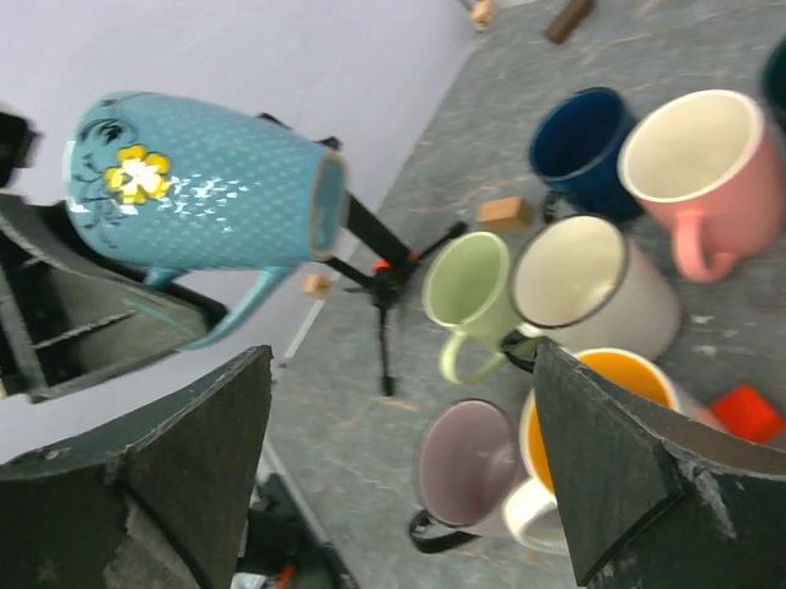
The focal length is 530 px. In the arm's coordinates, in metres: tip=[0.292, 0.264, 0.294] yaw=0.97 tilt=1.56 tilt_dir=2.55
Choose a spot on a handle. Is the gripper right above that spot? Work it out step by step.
Handle: pixel (701, 273)
Where the gripper would land: (735, 539)
Offset right in the image ≈ 0.051 m (as if seen from straight overhead; perspective puts the point's pixel left of the landing spot)
Offset up in the image ≈ 0.127 m
Image right, in the arm's axes = (cos(yaw), sin(yaw)) = (cos(0.97), sin(0.97)) = (0.565, 0.825)
Image up, in the arm's axes = (-sin(yaw), cos(yaw)) = (-0.825, 0.565)
Move = offset right × image right + offset up × image up = 0.051 × (0.565, 0.825) + 0.127 × (-0.825, 0.565) = (-0.076, 0.114) m
Goal = tip + move = (0.292, 0.264) + (-0.076, 0.114) = (0.216, 0.378) m
Length of the move = √((-0.076)² + 0.114²) = 0.137 m
Lined up (within 0.02 m)? 0.137 ≥ 0.02, so no
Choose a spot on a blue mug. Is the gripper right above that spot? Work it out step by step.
Blue mug: pixel (205, 190)
Where the gripper would land: (735, 539)
Offset right in the image ≈ -0.068 m
Offset up in the image ≈ 0.087 m
Image right, in the arm's axes = (cos(yaw), sin(yaw)) = (cos(0.97), sin(0.97)) = (0.565, 0.825)
Image up, in the arm's axes = (-sin(yaw), cos(yaw)) = (-0.825, 0.565)
Move = offset right × image right + offset up × image up = -0.068 × (0.565, 0.825) + 0.087 × (-0.825, 0.565) = (-0.110, -0.007) m
Goal = tip + move = (0.292, 0.264) + (-0.110, -0.007) = (0.182, 0.257) m
Length of the move = √((-0.110)² + (-0.007)²) = 0.110 m
Lined up (within 0.02 m)? 0.110 ≥ 0.02, so no
